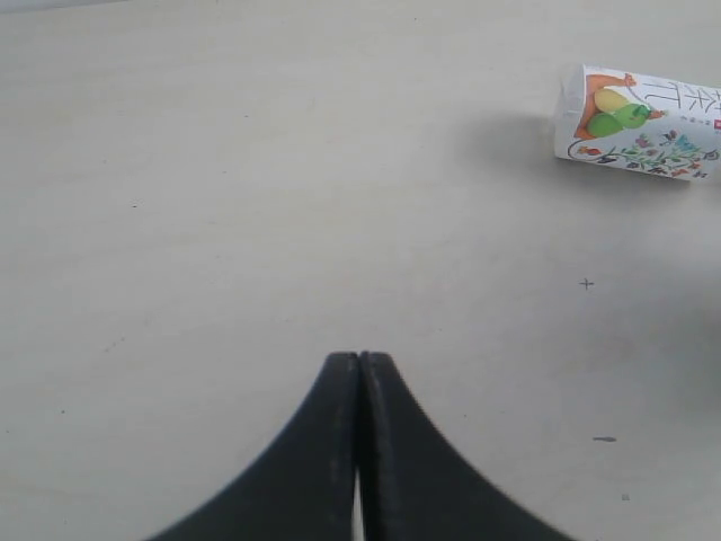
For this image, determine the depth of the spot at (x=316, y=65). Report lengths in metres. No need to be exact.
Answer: 0.50 m
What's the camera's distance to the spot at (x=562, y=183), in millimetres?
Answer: 442 mm
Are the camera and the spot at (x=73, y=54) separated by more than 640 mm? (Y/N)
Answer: N
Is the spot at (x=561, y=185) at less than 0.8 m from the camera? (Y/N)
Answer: Y
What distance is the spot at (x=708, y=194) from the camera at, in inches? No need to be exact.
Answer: 17 in
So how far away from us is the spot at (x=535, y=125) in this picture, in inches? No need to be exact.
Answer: 19 in
